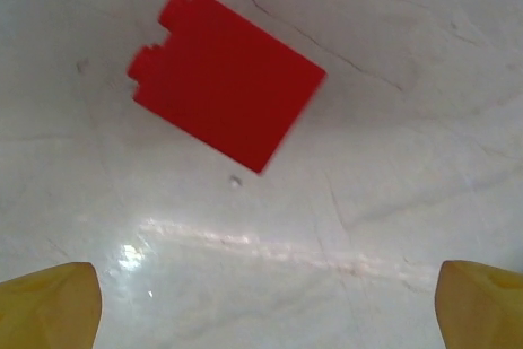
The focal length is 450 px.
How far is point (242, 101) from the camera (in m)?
0.111
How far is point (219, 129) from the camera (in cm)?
11.2
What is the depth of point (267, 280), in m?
0.157
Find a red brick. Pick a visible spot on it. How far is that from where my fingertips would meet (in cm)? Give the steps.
Where the fingertips would meet: at (267, 286), depth ≈ 9.3 cm
Red brick: at (227, 94), depth ≈ 11.0 cm
Forward = object depth - fingertip depth = 11.0 - 9.3 = 1.7 cm
Right of the fingertips ≈ -1.0 cm
Down from the fingertips ≈ -4.1 cm
Distance = √(forward² + right² + down²) = √(1.7² + (-1.0)² + (-4.1)²) = 4.5 cm
